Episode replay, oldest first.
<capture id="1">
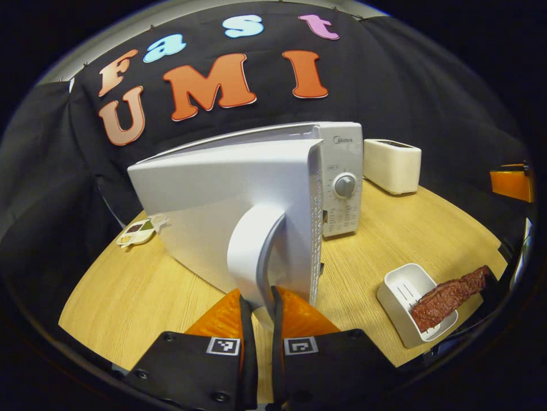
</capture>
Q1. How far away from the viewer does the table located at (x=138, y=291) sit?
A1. 28 cm

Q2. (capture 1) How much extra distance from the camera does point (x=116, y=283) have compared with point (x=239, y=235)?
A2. 19 cm

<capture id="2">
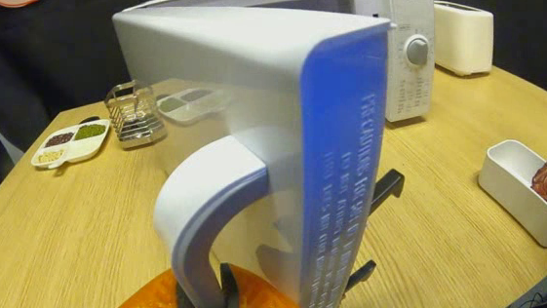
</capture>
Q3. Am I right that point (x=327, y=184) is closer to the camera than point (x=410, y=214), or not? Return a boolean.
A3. true

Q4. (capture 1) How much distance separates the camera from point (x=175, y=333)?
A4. 6 cm

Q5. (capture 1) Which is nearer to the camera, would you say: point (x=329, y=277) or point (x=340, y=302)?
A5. point (x=340, y=302)

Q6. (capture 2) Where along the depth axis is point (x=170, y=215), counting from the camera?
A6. 9 cm

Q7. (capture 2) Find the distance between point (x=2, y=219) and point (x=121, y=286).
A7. 28 cm

